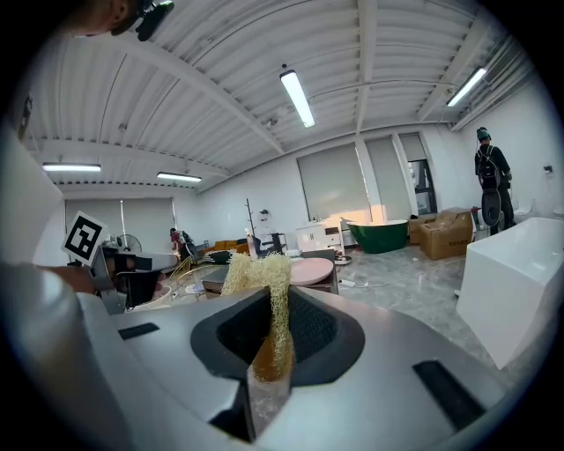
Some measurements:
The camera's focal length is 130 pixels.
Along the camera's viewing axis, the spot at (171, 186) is 3.78 m out.
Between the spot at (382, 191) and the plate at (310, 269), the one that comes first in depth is the plate at (310, 269).
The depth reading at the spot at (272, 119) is 1.72 m.
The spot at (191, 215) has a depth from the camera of 4.43 m.
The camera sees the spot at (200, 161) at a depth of 2.91 m.
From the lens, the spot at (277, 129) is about 2.45 m away.
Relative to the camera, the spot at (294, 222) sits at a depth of 3.44 m.
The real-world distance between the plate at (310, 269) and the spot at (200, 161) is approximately 3.66 m.
